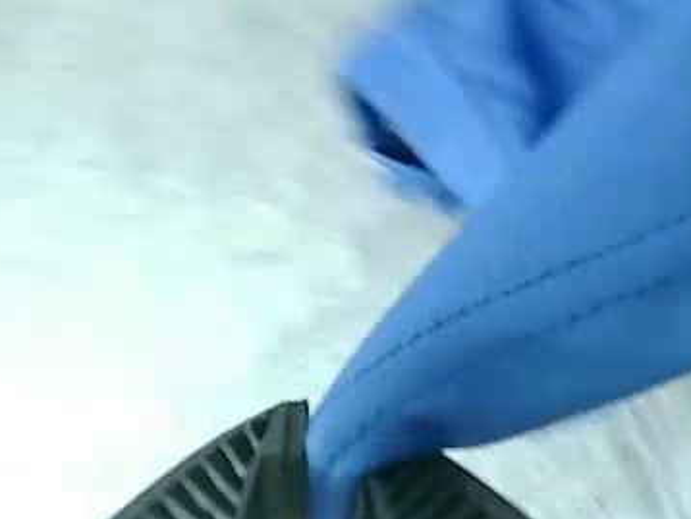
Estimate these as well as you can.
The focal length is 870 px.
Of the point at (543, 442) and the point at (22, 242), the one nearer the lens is the point at (543, 442).
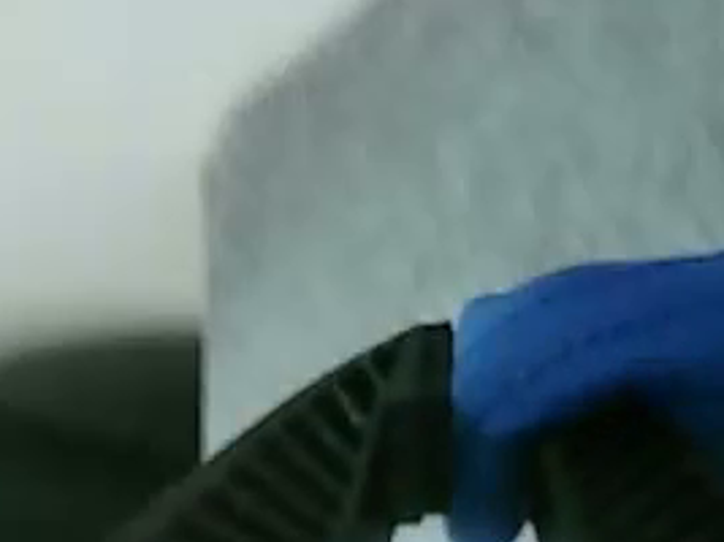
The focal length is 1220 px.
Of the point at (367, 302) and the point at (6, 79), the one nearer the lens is the point at (367, 302).
